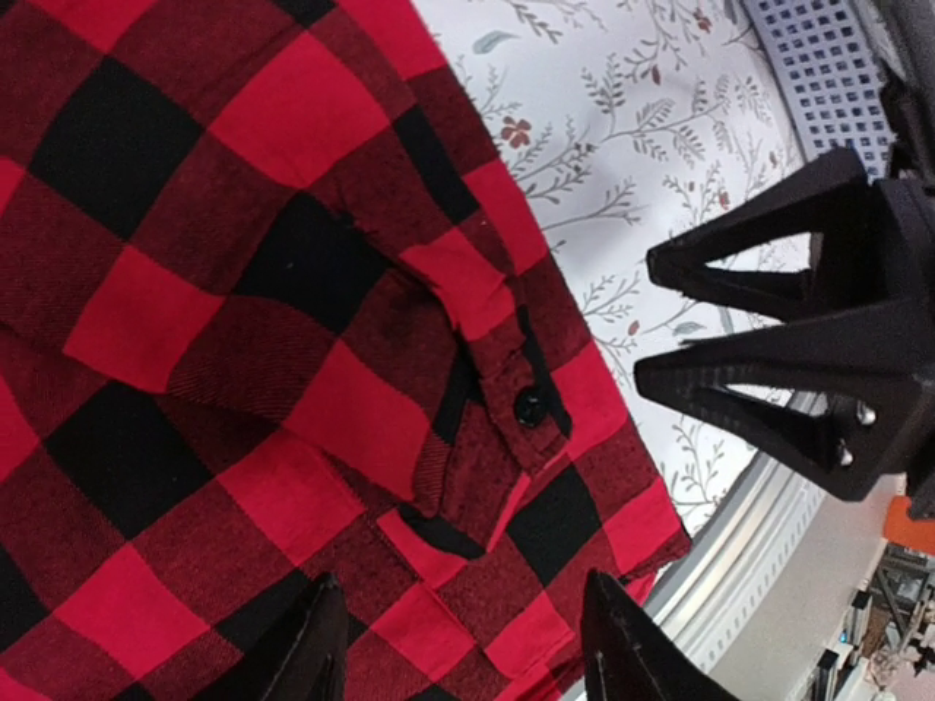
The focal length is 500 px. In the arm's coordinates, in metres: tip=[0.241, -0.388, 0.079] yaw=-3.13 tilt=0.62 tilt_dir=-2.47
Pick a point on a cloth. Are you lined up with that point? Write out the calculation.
Cloth: pixel (289, 364)
Going straight down, the gripper lands at: (362, 493)
Gap right in the picture: about -0.025 m
Gap up in the picture: about 0.045 m
Picture right, in the arm's axes = (cos(yaw), sin(yaw)) = (cos(-3.13), sin(-3.13)) = (-1.000, -0.012)
Picture up, in the arm's axes = (-sin(yaw), cos(yaw)) = (0.012, -1.000)
Move = gap right * picture right + gap up * picture up = -0.025 * (-1.000, -0.012) + 0.045 * (0.012, -1.000) = (0.026, -0.045) m
Goal = tip + move = (0.241, -0.388) + (0.026, -0.045) = (0.267, -0.433) m
Length of the move = sqrt(0.026^2 + (-0.045)^2) = 0.052 m
Lined up (within 0.02 m)? 0.052 >= 0.02, so no
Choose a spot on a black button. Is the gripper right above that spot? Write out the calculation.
Black button: pixel (531, 409)
Going straight down, the gripper lands at: (362, 493)
Gap right in the picture: about 0.050 m
Gap up in the picture: about 0.025 m
Picture right, in the arm's axes = (cos(yaw), sin(yaw)) = (cos(-3.13), sin(-3.13)) = (-1.000, -0.012)
Picture up, in the arm's axes = (-sin(yaw), cos(yaw)) = (0.012, -1.000)
Move = gap right * picture right + gap up * picture up = 0.050 * (-1.000, -0.012) + 0.025 * (0.012, -1.000) = (-0.050, -0.026) m
Goal = tip + move = (0.241, -0.388) + (-0.050, -0.026) = (0.191, -0.414) m
Length of the move = sqrt((-0.050)^2 + (-0.026)^2) = 0.056 m
Lined up (within 0.02 m)? 0.056 >= 0.02, so no
